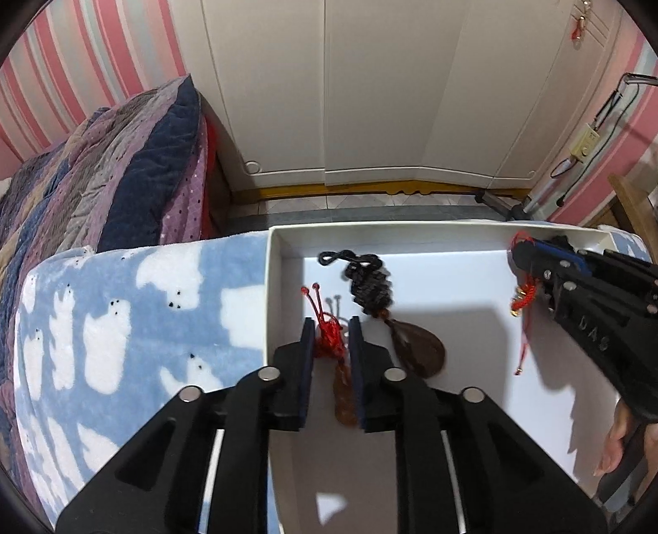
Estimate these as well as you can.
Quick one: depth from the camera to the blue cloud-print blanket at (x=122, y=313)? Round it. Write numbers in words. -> thirteen centimetres
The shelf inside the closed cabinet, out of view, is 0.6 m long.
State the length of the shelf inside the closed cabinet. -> 0.6 m
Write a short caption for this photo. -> Robot grippers over a tray of pendants
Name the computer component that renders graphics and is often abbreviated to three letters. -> The GPU (graphics processing unit)
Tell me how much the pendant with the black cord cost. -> Can't tell from the photo
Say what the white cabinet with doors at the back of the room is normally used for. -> Storing clothes and other belongings
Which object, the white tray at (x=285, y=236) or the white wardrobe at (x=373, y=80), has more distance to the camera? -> the white wardrobe
